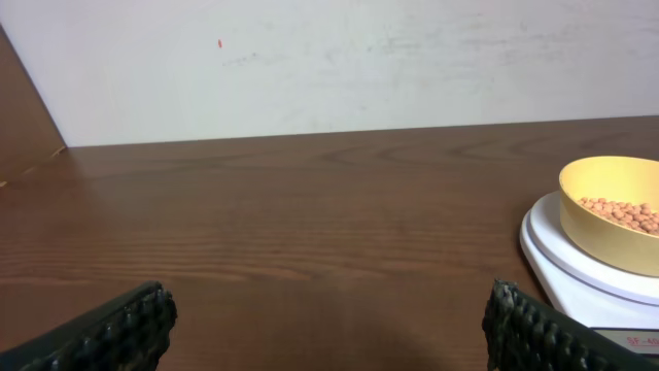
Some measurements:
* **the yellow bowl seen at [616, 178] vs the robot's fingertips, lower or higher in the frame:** higher
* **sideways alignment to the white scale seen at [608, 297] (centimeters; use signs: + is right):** +20.7
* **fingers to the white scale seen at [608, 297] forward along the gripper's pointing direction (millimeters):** 115
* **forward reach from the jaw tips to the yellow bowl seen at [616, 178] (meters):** 0.206
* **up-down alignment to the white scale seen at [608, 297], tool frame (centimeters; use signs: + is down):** +11.1
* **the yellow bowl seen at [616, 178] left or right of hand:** right
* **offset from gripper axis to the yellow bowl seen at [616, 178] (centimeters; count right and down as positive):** +26.2, +5.6
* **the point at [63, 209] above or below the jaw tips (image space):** above
